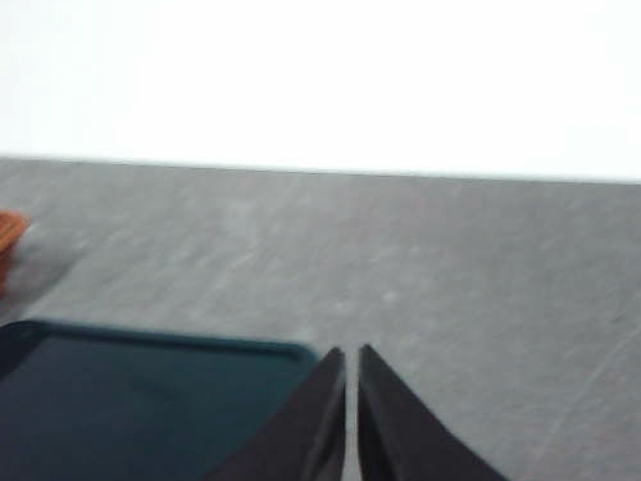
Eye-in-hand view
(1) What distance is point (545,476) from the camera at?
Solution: 0.337 m.
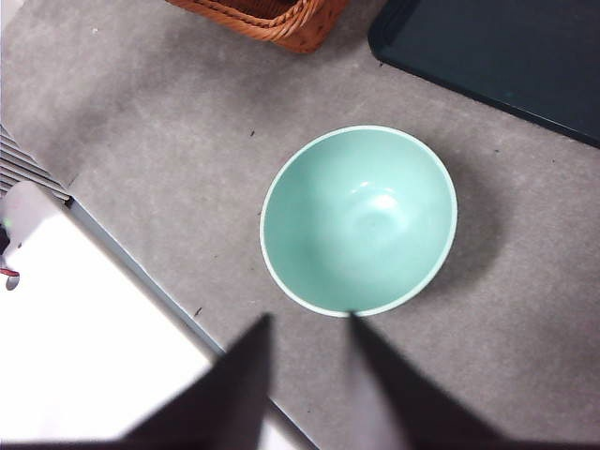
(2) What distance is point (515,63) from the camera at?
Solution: 0.295 m.
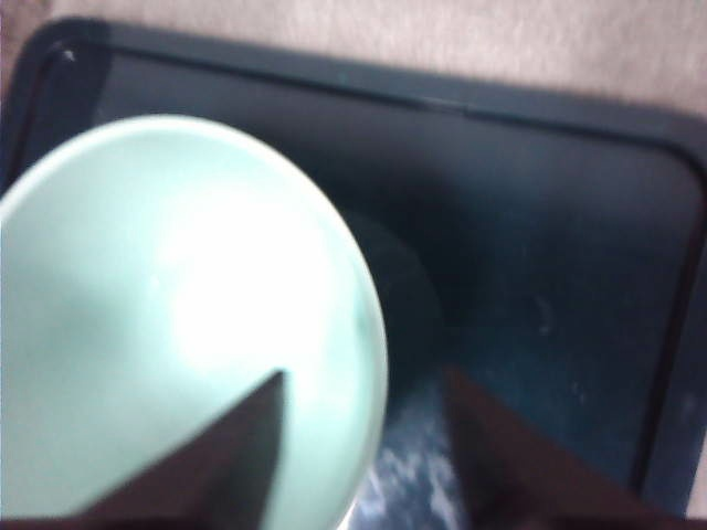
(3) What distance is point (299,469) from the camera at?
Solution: 0.144 m.
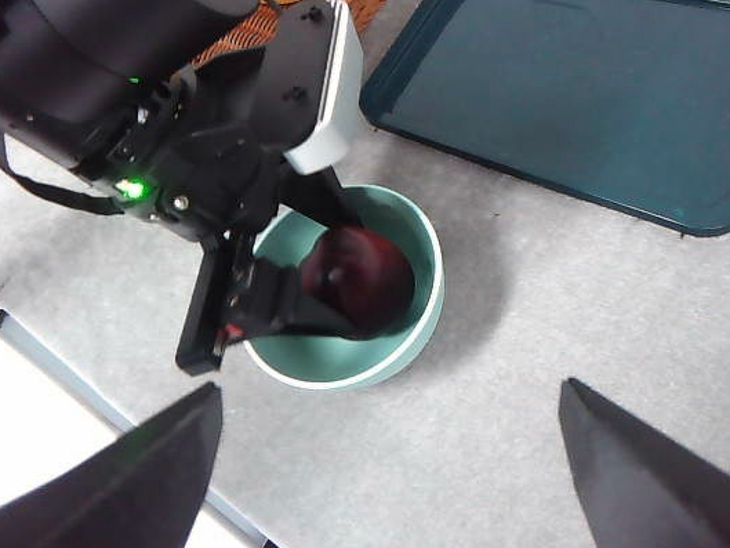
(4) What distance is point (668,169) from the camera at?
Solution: 0.344 m.
